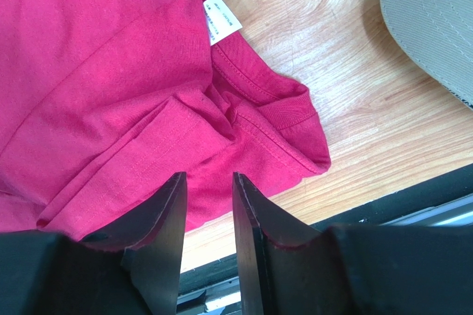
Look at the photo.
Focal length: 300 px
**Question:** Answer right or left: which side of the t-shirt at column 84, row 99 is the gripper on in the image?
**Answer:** right

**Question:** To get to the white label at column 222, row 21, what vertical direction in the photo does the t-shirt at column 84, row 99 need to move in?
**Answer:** up

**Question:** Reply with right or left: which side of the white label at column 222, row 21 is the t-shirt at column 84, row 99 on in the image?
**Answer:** left

